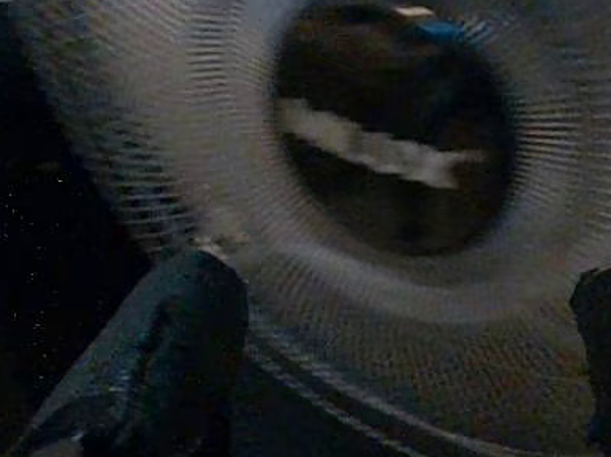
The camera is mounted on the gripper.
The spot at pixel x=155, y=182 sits 348 mm from the camera.
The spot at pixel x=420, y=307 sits 256 mm from the camera.
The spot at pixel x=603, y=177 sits 159 mm from the camera.
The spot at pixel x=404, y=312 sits 266 mm from the camera.
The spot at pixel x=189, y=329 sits 75 mm from the camera.
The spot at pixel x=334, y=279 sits 278 mm from the camera.
